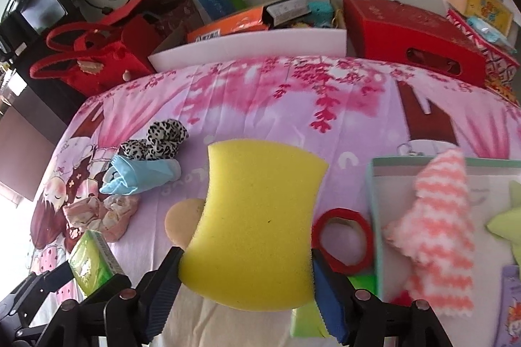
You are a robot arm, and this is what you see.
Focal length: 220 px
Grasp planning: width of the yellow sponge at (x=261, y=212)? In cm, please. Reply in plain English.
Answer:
Looks like 6.0 cm.
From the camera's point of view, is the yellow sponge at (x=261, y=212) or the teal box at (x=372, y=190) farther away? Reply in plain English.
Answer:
The teal box is more distant.
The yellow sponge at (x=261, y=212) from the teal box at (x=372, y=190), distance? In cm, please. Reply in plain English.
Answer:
They're about 10.5 cm apart.
